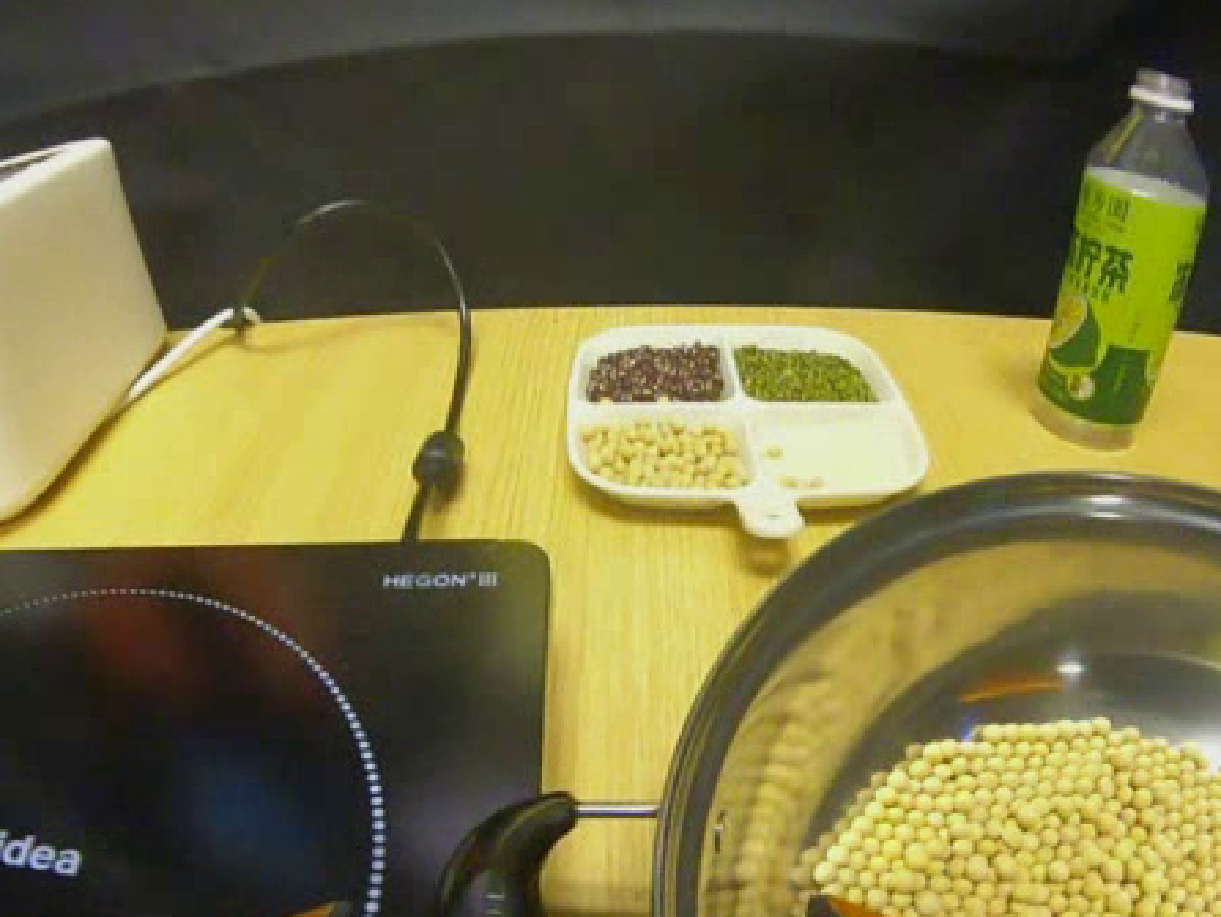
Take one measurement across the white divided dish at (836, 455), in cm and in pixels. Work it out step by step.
Physical size ≈ 15.7 cm
Opposite edges: (565, 426), (921, 435)
Apparent size = √((921 - 565)² + (435 - 426)²) = 356 px
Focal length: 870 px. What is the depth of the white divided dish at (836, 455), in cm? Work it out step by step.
Distance from the camera = focal length × physical size / apparent size = 870 × 15.7 / 356 = 38.4 cm
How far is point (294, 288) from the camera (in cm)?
56.6
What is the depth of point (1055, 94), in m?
0.487
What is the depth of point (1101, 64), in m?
0.465
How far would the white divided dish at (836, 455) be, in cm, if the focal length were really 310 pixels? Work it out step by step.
Distance from the camera = focal length × physical size / apparent size = 310 × 15.7 / 356 = 13.7 cm
